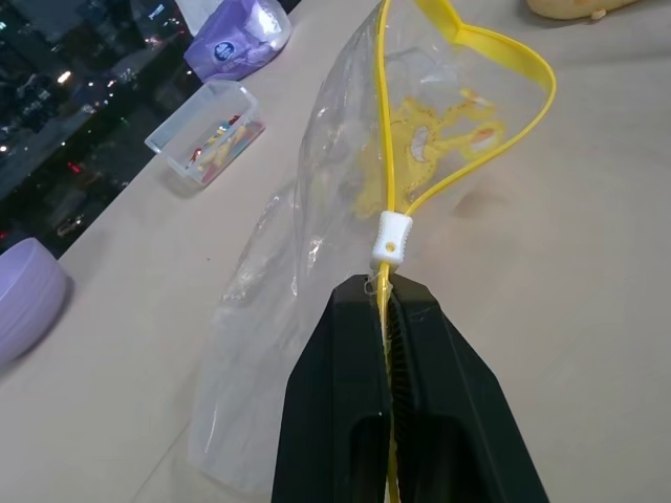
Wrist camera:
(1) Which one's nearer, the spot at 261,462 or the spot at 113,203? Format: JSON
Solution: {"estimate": "spot at 261,462"}
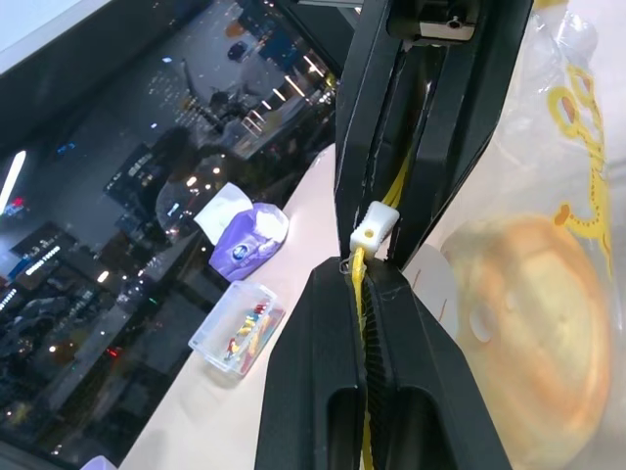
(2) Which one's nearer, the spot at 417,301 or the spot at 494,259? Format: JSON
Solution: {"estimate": "spot at 417,301"}
